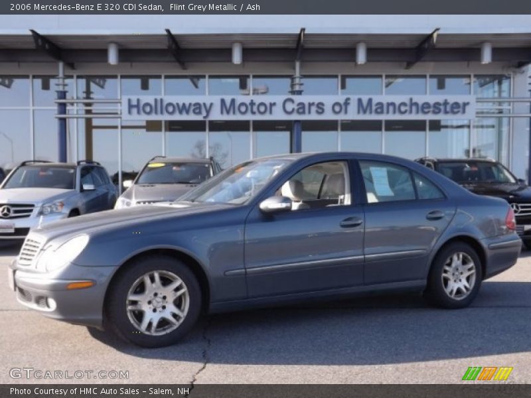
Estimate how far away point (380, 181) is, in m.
5.20
